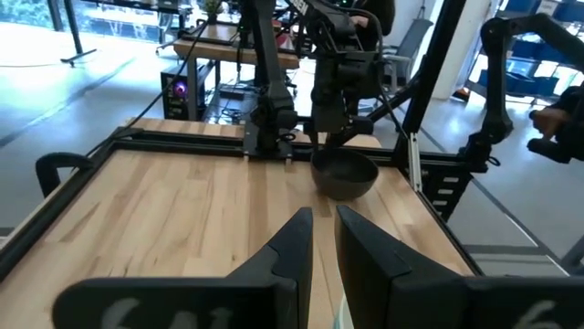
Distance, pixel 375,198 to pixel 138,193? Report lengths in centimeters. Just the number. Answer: 51
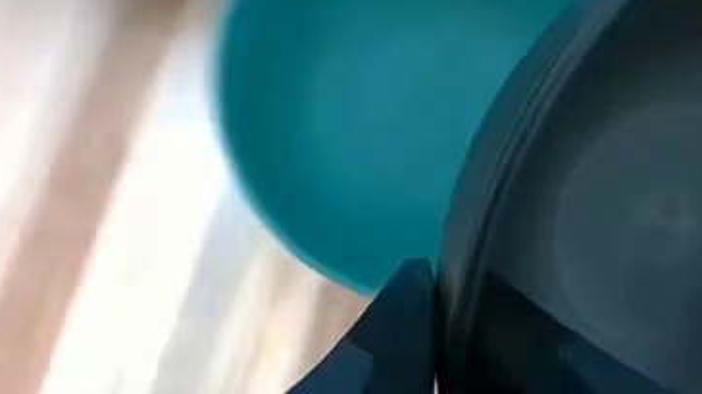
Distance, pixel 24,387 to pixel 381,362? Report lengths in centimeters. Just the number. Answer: 26
